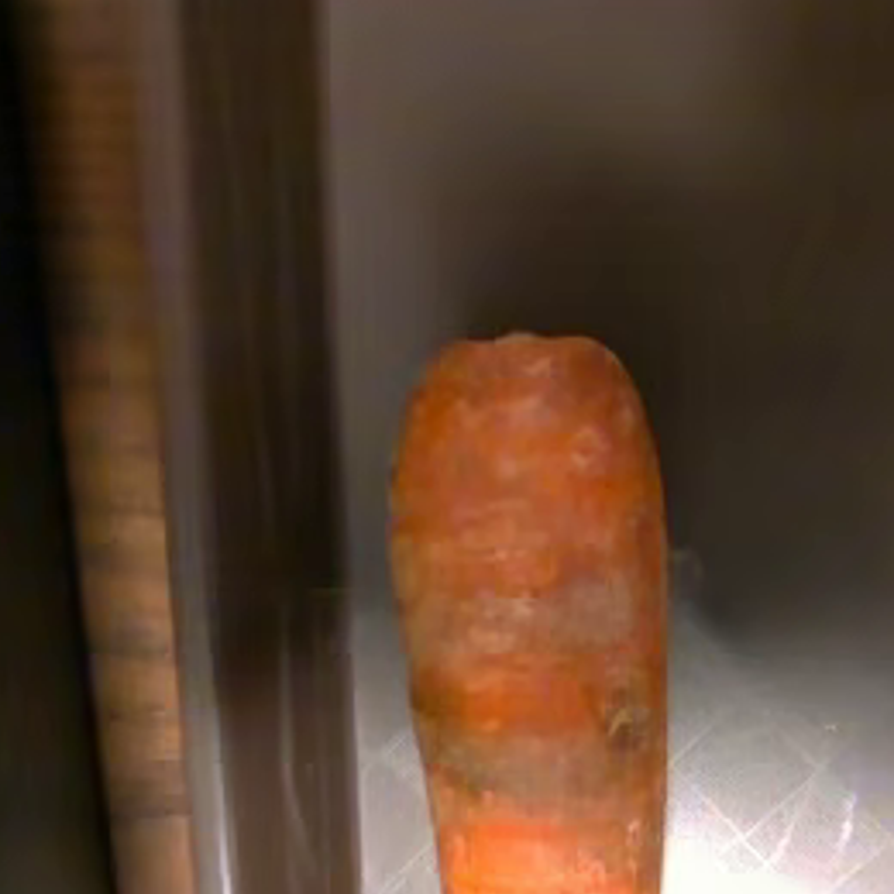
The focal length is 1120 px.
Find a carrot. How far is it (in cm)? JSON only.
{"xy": [524, 489], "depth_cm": 9.9}
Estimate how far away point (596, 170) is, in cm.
11.6
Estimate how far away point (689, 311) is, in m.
0.119
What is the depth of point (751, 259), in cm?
11.7
